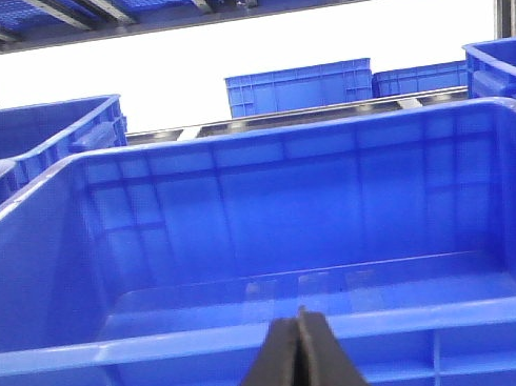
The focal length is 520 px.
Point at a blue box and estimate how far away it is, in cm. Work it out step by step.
Pixel: (339, 82)
Edges: (229, 98), (371, 78)
Size in the image = √((371 - 229)² + (98 - 78)²) = 143 px
Actual size ≈ 42.7 cm
Distance from the camera = focal length · actual size / size in the image = 520 · 42.7 / 143 = 155.3 cm
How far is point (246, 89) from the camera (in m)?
1.56
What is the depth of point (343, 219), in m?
0.53
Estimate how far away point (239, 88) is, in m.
1.56
